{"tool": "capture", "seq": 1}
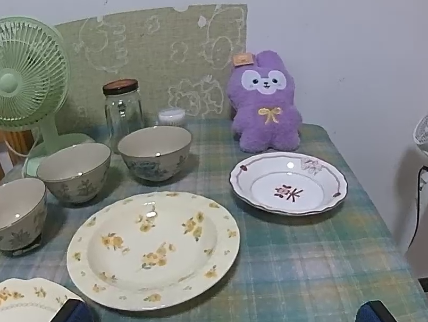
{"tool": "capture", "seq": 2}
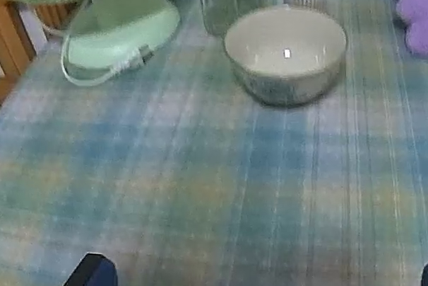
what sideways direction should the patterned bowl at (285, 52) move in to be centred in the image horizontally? left
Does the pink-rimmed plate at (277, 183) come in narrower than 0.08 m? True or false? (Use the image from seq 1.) false
